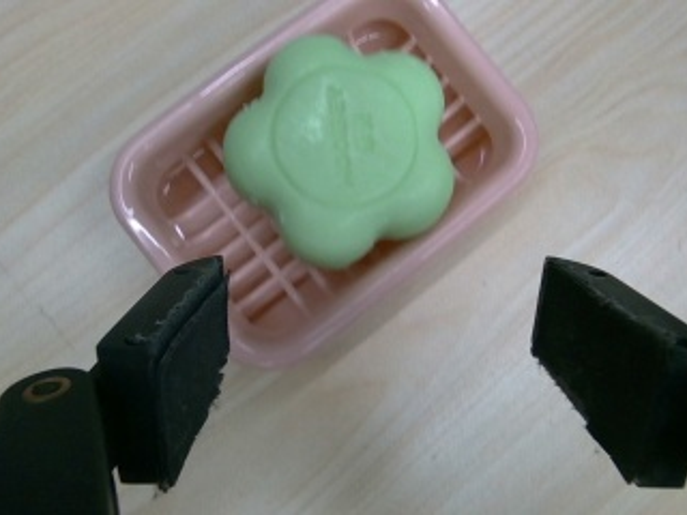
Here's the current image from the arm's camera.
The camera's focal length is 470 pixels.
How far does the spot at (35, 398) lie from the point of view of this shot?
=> 0.06 meters.
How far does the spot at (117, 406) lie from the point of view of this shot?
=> 0.07 meters.
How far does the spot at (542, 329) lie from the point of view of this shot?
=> 0.10 meters.
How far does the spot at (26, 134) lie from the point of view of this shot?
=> 0.17 meters.
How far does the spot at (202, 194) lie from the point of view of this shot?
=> 0.16 meters.
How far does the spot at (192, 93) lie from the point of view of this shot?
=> 0.14 meters.
